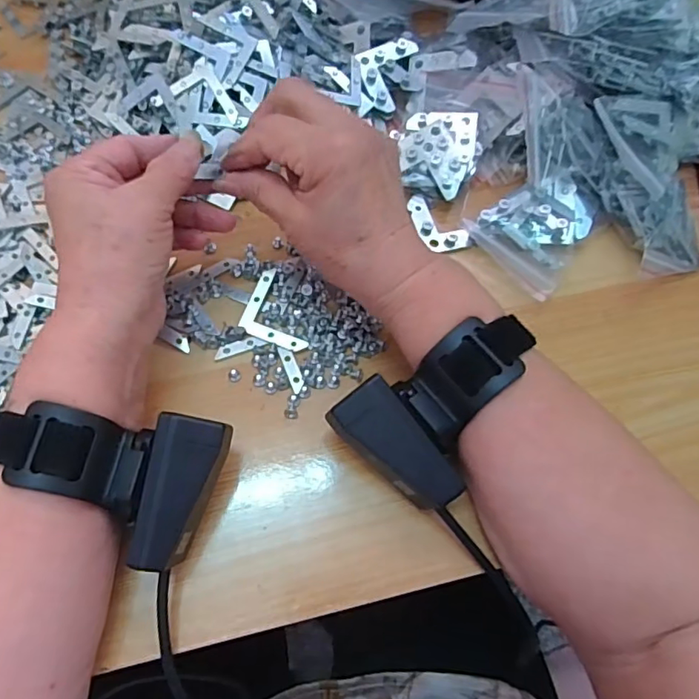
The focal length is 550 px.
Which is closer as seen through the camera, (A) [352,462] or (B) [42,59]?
(A) [352,462]

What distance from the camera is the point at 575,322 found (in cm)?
34.0

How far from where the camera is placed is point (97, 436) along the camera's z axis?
22.7cm

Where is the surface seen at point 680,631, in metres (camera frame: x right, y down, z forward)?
(0.133, 0.114, 0.225)

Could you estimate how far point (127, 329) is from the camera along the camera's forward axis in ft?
0.81

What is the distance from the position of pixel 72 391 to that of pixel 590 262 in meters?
0.30

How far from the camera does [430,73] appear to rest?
399mm

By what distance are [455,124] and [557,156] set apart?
0.07 metres

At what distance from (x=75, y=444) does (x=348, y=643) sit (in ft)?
1.24

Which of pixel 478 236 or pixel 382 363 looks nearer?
pixel 382 363

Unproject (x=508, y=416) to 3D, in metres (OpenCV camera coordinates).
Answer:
(0.071, 0.030, 0.249)

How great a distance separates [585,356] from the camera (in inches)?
13.13

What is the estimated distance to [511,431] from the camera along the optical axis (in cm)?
24.8

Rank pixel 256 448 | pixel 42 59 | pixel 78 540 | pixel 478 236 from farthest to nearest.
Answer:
pixel 42 59, pixel 478 236, pixel 256 448, pixel 78 540

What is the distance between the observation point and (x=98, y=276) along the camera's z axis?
0.24 meters

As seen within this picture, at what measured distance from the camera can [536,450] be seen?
0.799 ft

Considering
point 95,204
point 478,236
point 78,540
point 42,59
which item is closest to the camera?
point 78,540

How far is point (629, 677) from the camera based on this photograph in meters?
0.24

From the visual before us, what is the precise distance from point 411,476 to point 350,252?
0.361 feet

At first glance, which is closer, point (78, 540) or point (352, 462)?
point (78, 540)

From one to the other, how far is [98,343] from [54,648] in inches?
4.90

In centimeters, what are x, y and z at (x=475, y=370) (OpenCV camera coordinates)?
(5.6, 1.0, 25.1)

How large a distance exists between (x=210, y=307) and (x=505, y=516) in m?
0.20
